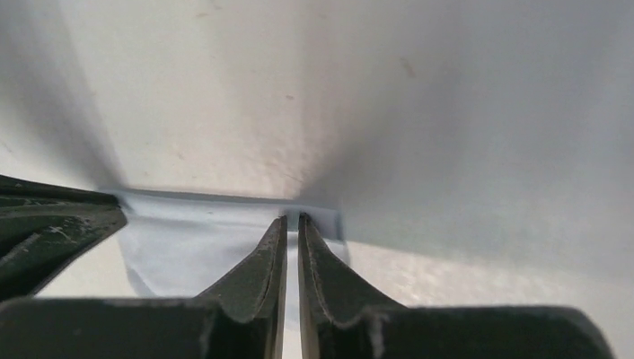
If I'm looking through this camera, how far away is the spot at pixel x=590, y=200?
10.9 centimeters
Depth to the spot at pixel x=36, y=79, please.
17.5 centimeters
Give the depth of the spot at pixel x=447, y=42 relative to the camera.
10.4 centimeters
Estimate depth: the spot at pixel x=302, y=94.
12.7 centimeters
Which is farther away in this picture, the spot at pixel x=571, y=234 or the spot at pixel x=13, y=31?
the spot at pixel x=13, y=31
Estimate how far from the lens the spot at pixel x=443, y=166 is.
12.1 centimeters
